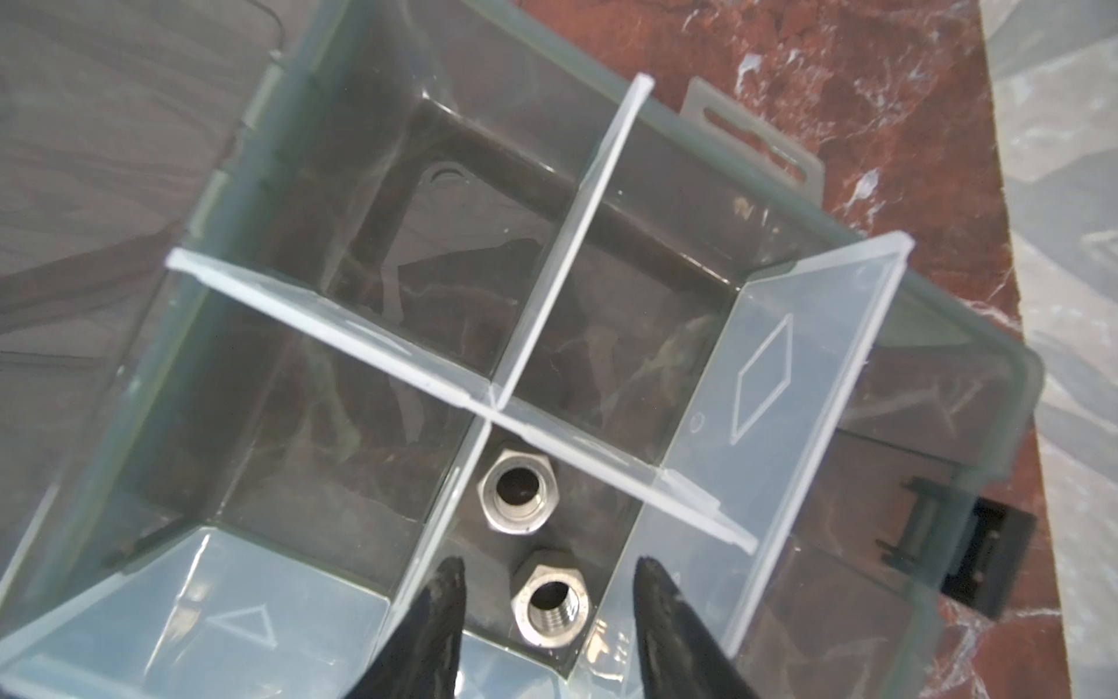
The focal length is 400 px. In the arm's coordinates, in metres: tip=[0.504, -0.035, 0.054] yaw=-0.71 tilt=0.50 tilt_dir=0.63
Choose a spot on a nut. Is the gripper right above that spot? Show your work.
Nut: pixel (549, 586)
Going straight down, the gripper lands at: (527, 517)
Offset right in the image ~ 0.007 m
Offset up in the image ~ -0.023 m
Image right, in the arm's axes = (cos(yaw), sin(yaw)) = (cos(-0.71), sin(-0.71)) = (0.758, -0.652)
Image up, in the arm's axes = (-sin(yaw), cos(yaw)) = (0.652, 0.758)
Move = offset right * image right + offset up * image up = 0.007 * (0.758, -0.652) + (-0.023) * (0.652, 0.758) = (-0.010, -0.022) m
Target = tip + move = (0.504, -0.035) + (-0.010, -0.022) = (0.494, -0.057) m
Length of the move = sqrt((-0.010)**2 + (-0.022)**2) = 0.024 m
Lined up (within 0.02 m)? 0.024 >= 0.02, so no
